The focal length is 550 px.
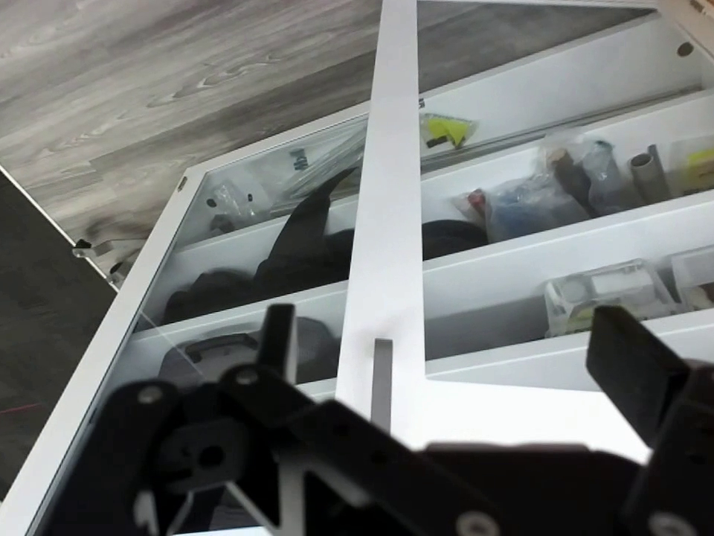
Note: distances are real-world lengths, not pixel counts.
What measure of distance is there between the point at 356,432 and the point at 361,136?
131.9 centimetres

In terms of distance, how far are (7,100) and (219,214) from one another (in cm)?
72.6

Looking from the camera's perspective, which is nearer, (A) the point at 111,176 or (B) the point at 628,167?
(B) the point at 628,167

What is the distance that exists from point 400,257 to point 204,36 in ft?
3.94

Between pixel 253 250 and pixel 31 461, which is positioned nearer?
pixel 31 461

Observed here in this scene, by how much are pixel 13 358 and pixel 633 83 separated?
2.60 m

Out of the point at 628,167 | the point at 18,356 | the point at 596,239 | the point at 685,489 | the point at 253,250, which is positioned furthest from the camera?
the point at 18,356

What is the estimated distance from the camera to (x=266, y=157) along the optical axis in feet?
4.71

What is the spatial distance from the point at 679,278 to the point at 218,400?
0.84 metres

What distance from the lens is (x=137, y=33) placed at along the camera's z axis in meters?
1.43

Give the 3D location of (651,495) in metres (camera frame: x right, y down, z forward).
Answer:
(0.040, 0.031, 0.076)

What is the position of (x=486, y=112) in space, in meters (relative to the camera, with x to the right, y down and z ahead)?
(0.306, -0.371, 1.306)

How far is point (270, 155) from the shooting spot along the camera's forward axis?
143.0 centimetres

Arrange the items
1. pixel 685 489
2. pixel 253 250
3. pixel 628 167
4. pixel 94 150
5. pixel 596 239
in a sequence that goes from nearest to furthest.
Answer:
pixel 685 489 < pixel 596 239 < pixel 628 167 < pixel 253 250 < pixel 94 150

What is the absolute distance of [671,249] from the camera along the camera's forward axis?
0.81m

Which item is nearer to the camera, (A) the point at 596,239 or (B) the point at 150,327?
(A) the point at 596,239

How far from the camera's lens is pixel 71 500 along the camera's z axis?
80 millimetres

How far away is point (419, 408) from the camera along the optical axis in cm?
36.6

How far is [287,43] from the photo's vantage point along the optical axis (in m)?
1.43

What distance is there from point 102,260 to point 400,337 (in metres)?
1.85

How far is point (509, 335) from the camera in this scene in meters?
0.91

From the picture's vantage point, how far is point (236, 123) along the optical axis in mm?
1583

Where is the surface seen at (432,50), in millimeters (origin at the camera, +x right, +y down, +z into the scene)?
(188, -546, 1375)
